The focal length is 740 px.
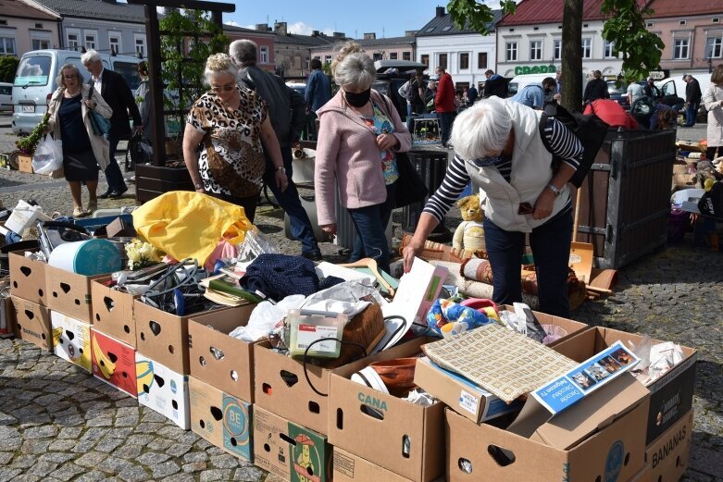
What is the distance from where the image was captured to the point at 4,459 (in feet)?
10.7

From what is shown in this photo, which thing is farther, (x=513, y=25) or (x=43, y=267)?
(x=513, y=25)

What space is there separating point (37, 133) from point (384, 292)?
5.79 meters

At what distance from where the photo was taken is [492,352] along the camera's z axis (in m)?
2.69

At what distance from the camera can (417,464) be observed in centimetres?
247

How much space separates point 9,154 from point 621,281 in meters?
11.4

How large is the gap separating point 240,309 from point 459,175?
1.25 meters

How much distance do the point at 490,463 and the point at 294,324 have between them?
914 millimetres

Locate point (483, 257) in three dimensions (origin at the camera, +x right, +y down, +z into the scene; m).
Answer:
(0.94, 0.13, 5.69)

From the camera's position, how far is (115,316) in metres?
3.79

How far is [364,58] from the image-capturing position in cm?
447

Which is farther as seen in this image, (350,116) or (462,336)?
(350,116)

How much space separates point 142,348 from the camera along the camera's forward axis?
3.64 metres

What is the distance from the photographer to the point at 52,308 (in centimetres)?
431

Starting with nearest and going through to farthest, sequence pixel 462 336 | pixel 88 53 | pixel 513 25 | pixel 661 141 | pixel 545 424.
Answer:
pixel 545 424 → pixel 462 336 → pixel 661 141 → pixel 88 53 → pixel 513 25

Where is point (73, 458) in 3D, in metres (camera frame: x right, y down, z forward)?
(-1.27, 0.96, 3.25)

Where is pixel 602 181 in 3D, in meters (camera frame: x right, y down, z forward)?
(1.98, -0.49, 6.05)

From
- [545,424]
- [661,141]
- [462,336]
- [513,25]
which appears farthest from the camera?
[513,25]

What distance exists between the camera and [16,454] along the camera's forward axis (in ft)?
10.8

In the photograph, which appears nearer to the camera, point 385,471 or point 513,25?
point 385,471

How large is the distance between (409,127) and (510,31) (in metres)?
43.5

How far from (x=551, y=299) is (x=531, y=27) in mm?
58871

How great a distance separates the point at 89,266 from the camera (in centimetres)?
422
